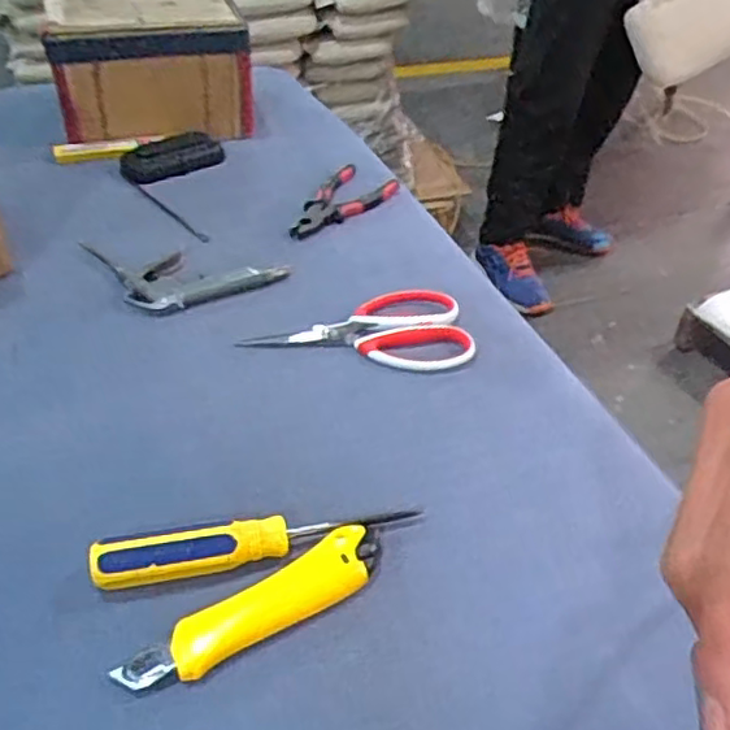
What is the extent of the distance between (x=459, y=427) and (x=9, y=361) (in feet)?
1.157

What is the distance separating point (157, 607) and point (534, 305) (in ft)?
5.397

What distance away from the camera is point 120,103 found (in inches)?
34.98

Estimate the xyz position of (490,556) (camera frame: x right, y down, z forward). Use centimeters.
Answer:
(7.9, 12.1, 49.1)

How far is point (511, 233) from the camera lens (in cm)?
207.8

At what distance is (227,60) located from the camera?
34.71 inches

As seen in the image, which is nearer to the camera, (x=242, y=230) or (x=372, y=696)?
(x=372, y=696)

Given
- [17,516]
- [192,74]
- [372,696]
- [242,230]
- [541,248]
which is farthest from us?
[541,248]

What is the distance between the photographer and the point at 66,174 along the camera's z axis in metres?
0.820

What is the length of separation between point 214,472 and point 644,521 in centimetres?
29.2

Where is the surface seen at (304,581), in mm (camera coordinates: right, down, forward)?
(-35, 126, 450)

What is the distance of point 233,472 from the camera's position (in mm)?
531

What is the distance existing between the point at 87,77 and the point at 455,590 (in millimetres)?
679

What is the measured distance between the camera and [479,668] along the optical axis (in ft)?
1.401

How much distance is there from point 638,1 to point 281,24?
793 mm

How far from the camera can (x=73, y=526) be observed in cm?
48.9

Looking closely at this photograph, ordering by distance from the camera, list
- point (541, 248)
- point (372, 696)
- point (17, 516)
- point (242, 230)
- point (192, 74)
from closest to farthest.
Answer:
point (372, 696) → point (17, 516) → point (242, 230) → point (192, 74) → point (541, 248)

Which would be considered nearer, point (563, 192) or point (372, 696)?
point (372, 696)

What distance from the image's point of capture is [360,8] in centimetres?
185.8

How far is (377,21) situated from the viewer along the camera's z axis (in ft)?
6.092

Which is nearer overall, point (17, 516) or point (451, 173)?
point (17, 516)

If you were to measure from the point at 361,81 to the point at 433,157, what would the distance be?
48.8 cm

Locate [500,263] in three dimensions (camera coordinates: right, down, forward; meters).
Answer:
(0.357, -0.268, 2.037)
